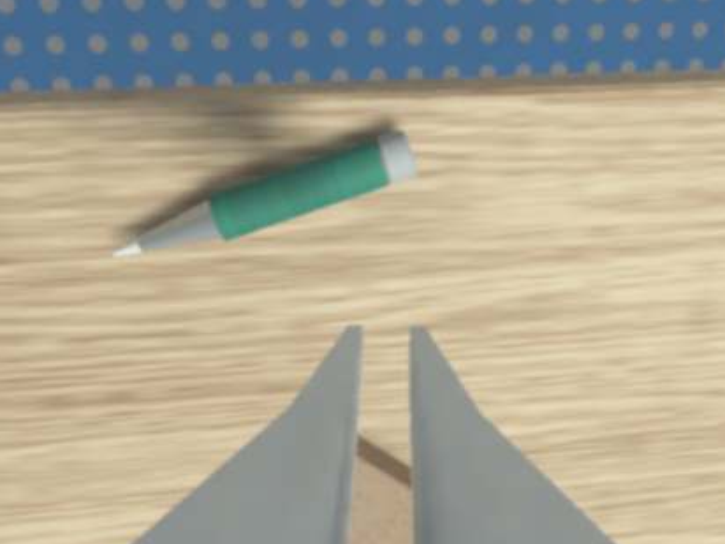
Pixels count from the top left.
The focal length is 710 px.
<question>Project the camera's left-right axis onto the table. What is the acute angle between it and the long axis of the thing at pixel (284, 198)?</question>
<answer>18°</answer>
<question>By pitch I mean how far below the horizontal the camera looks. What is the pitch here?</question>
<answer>66°</answer>
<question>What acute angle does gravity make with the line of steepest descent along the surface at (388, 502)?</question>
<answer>90°</answer>
